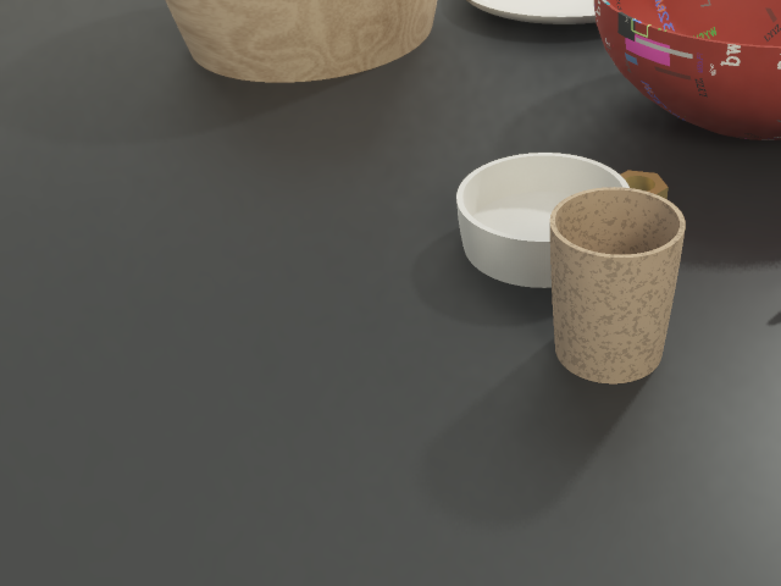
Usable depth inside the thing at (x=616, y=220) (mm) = 44mm
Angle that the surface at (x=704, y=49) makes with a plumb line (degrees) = 2 deg
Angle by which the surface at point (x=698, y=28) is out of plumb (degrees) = 46 deg
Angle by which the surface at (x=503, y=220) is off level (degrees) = 0 deg
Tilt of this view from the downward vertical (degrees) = 54 deg
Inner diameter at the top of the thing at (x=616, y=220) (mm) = 35mm
